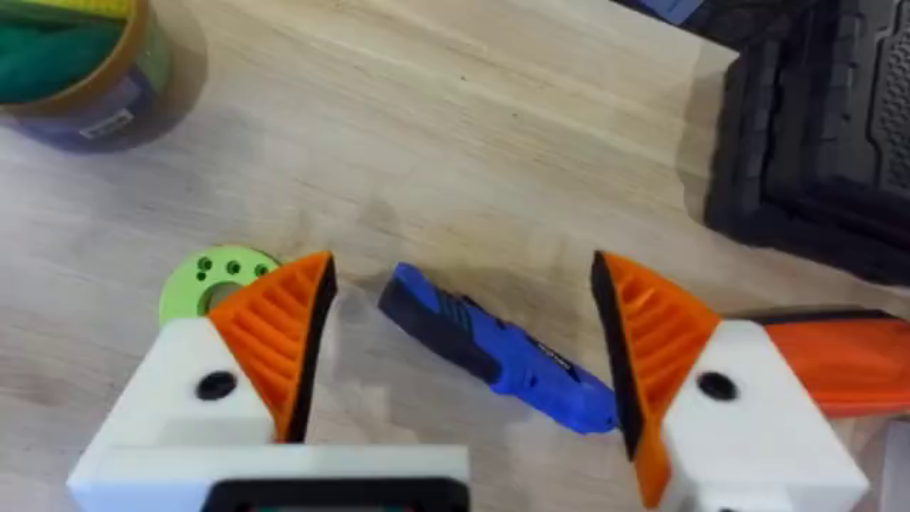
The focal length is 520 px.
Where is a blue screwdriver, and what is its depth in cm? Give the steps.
Position in the image: (498, 357)
Opposite edges: (388, 283), (613, 428)
Size in pixels = sqrt((613 - 388)**2 + (428 - 283)**2) = 268 px
True size ~ 20.0 cm
Distance from the camera = focal length * true size / size in pixels = 520 * 20.0 / 268 = 38.8 cm
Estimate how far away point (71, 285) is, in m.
0.364
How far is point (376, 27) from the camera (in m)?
0.430
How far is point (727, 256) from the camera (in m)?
0.459
